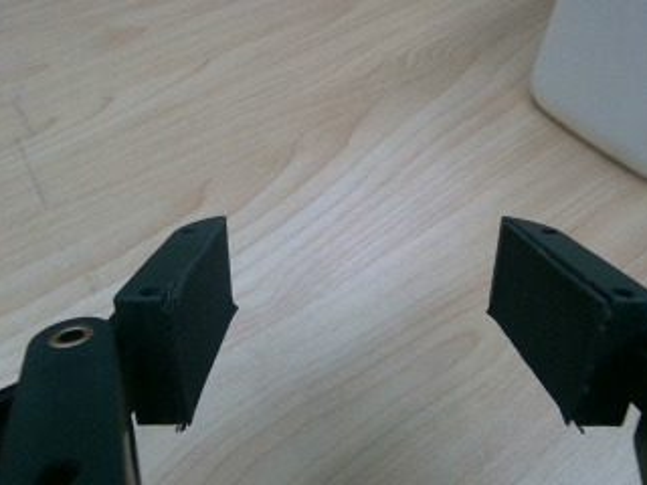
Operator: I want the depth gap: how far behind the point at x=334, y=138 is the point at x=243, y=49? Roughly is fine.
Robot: 5cm
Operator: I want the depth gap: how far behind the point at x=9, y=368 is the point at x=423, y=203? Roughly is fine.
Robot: 4cm
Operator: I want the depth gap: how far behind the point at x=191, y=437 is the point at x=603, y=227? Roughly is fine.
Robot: 5cm
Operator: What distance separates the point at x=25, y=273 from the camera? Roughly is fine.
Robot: 19cm
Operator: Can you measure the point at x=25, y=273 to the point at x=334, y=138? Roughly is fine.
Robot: 16cm
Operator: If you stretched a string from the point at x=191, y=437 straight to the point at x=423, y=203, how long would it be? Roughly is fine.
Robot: 14cm
